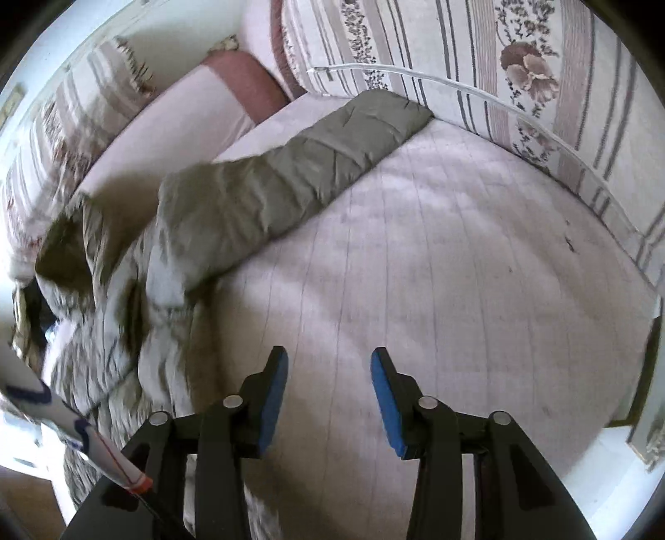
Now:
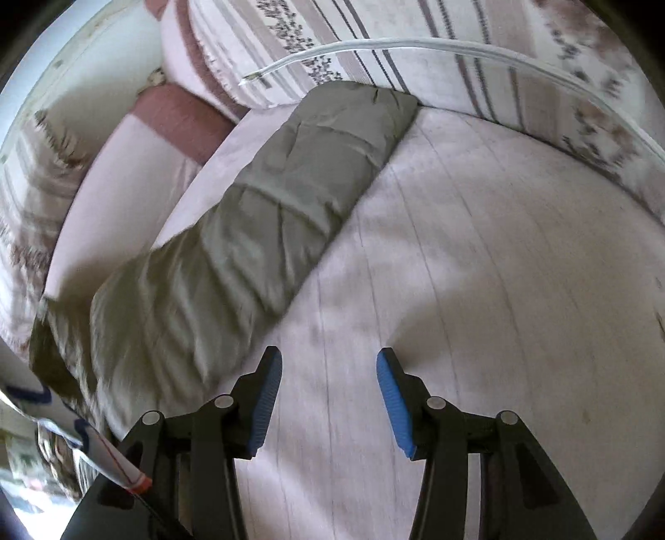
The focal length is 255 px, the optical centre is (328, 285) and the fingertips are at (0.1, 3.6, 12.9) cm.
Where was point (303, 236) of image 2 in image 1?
[349, 166]
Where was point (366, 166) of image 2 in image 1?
[392, 141]
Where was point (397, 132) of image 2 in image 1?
[414, 128]
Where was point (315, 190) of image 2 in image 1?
[360, 146]
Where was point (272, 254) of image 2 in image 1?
[327, 171]
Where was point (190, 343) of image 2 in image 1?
[258, 209]
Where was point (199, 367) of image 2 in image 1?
[261, 221]
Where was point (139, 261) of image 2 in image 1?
[212, 165]
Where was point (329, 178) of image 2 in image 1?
[369, 142]
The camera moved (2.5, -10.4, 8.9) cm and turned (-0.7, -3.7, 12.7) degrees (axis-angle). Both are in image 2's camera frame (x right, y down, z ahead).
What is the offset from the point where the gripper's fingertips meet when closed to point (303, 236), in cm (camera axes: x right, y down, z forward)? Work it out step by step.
In image 1: (349, 166)
Lens distortion: too large to triangulate
Estimated depth ≈ 16.8 cm
Right of the camera = (x - centre x) * depth / focal length = (303 - 328) * 16.8 / 255 = -1.6 cm
Down from the camera = (y - centre y) * depth / focal length = (236 - 285) * 16.8 / 255 = -3.2 cm
From the fingertips = (right, down, depth) - fingertips = (-1.6, -3.2, 16.8) - (0.1, 3.6, 12.9) = (-1.7, -6.8, 3.9) cm
Would the fingertips close on that exact spot? no
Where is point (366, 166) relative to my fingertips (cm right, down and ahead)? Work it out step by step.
In image 1: (392, 141)
Lens distortion: too large to triangulate
Estimated depth ≈ 16.8 cm
Right of the camera ≈ 2.7 cm
Down from the camera ≈ -8.6 cm
From the fingertips = (right, down, depth) - fingertips = (2.7, -8.6, 16.8) - (0.1, 3.6, 12.9) = (2.6, -12.2, 3.9) cm
Would the fingertips close on that exact spot? no
